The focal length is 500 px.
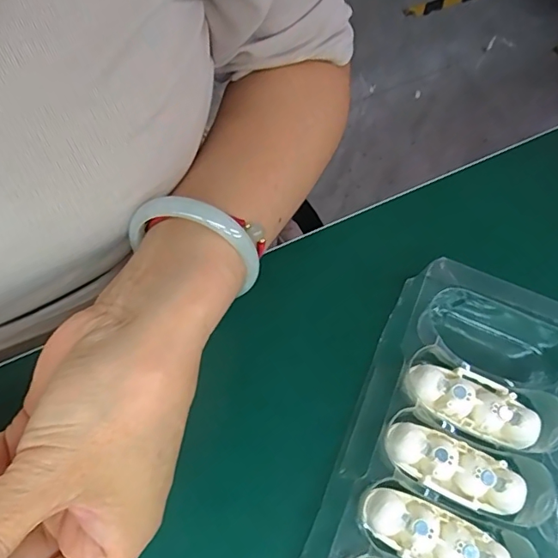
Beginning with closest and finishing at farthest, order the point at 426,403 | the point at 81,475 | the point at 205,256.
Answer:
the point at 81,475, the point at 205,256, the point at 426,403

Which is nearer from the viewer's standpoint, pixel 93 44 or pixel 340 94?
pixel 93 44

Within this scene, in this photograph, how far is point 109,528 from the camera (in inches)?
6.69

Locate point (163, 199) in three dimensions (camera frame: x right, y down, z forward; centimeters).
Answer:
(-4.9, -3.3, 20.9)

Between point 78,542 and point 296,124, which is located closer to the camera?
point 78,542

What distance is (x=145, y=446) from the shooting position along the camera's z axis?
165mm

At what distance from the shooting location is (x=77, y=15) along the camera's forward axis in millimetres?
161

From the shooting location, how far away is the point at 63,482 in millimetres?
154

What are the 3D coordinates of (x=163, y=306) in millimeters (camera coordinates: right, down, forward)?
(-42, 10, 180)

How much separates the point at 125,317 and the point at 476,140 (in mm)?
1329

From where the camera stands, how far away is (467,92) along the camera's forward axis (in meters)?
1.35

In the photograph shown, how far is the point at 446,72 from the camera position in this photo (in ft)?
4.56

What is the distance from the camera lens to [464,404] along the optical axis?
23.3 cm

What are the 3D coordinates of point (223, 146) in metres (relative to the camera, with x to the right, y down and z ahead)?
(-0.027, -0.065, 0.242)

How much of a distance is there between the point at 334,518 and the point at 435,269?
4.99 inches

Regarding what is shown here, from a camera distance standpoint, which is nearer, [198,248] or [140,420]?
[140,420]

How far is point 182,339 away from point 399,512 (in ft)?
0.40

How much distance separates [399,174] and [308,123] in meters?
1.04

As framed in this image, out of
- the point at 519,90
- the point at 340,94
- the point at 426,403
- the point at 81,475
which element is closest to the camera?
the point at 81,475

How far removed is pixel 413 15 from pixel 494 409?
1617mm

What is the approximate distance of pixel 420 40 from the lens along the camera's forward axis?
59.37 inches

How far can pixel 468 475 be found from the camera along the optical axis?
22.2 cm

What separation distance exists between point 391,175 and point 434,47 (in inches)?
19.56
